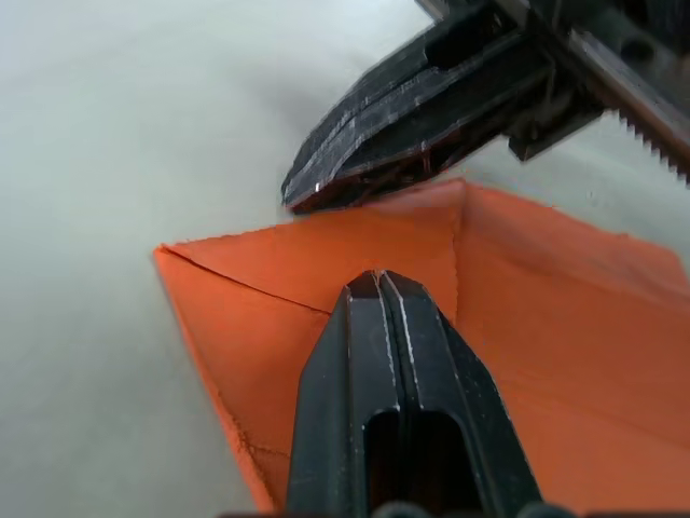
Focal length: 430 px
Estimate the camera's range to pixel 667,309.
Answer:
I'd estimate 12.5 cm.
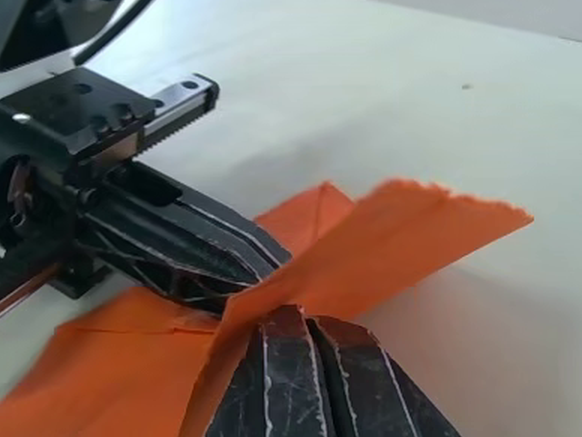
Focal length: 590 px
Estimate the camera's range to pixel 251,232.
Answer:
I'd estimate 16.1 cm.
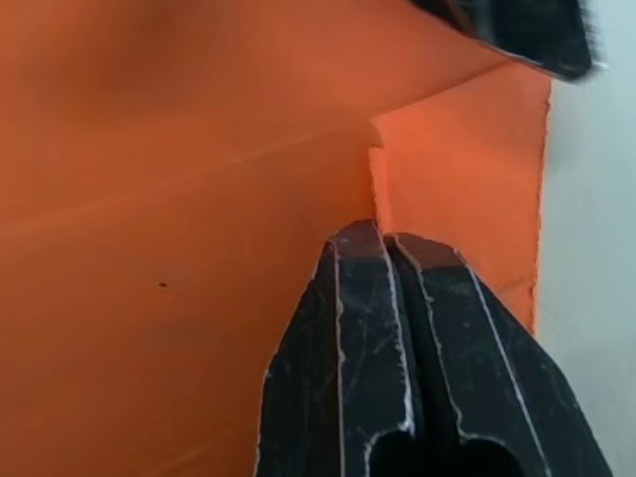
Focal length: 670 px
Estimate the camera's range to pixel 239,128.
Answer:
I'd estimate 11.4 cm.
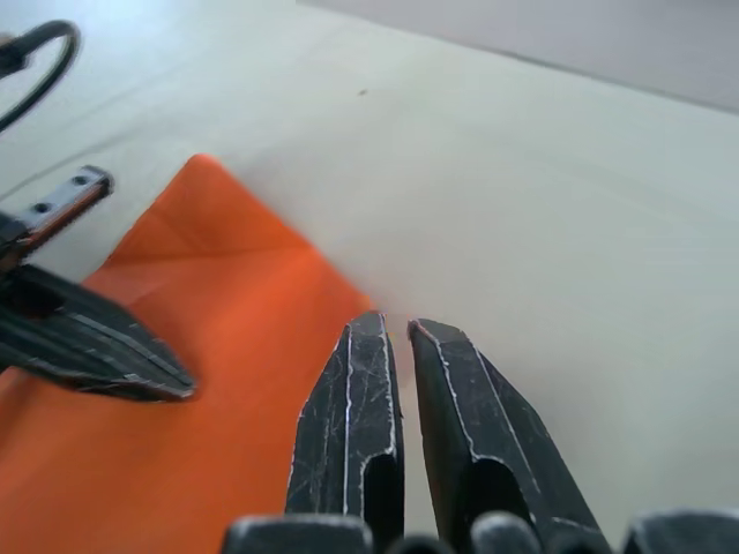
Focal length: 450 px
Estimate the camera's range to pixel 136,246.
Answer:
I'd estimate 19.9 cm.
